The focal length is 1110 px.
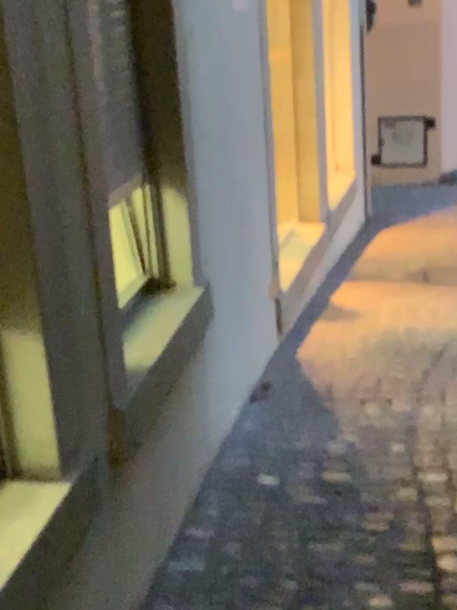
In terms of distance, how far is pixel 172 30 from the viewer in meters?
3.35

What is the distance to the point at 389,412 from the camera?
434cm

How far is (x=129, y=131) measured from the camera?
112 inches

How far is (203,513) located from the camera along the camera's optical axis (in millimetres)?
3357

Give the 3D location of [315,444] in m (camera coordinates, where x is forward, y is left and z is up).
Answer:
(3.98, -0.31, -0.50)

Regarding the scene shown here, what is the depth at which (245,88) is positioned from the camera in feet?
14.8

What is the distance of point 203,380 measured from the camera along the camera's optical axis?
367cm

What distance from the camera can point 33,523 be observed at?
199 cm

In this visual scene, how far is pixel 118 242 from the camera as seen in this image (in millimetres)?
2758

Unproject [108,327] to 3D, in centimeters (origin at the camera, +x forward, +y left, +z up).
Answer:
(253, 27, -5)

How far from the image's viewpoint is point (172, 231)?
336cm
